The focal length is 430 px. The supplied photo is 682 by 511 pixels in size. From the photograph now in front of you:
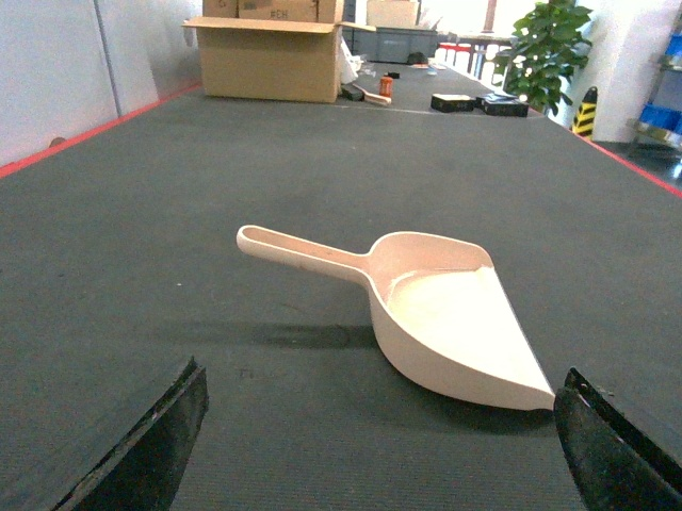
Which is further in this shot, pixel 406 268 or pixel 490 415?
pixel 406 268

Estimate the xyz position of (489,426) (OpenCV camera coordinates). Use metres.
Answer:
(0.105, 0.127, 0.324)

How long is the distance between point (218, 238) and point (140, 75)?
1036mm

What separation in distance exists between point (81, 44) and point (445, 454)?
1212 mm

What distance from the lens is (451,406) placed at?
0.34 m

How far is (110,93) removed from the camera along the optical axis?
115.8 cm

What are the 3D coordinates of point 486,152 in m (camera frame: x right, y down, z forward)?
(0.320, -0.260, 1.015)

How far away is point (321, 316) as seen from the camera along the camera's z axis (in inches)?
17.10

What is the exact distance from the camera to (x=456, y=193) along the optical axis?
77.6cm

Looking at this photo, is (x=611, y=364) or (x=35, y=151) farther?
(x=35, y=151)

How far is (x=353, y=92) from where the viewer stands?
1.65 meters

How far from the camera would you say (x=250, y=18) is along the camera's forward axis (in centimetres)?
145.0

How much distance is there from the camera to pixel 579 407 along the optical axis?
92 millimetres

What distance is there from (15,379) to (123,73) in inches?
45.03

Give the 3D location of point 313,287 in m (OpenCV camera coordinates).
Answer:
(-0.043, 0.030, 0.477)

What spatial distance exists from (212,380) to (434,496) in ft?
0.64

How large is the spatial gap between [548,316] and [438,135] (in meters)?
0.82

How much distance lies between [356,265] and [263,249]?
91 mm

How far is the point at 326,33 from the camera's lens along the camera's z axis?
1.44m

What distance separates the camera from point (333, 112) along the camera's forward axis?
4.686 feet

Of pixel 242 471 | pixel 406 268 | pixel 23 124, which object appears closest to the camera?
pixel 242 471

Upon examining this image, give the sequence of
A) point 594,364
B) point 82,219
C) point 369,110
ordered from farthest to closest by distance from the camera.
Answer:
1. point 369,110
2. point 82,219
3. point 594,364
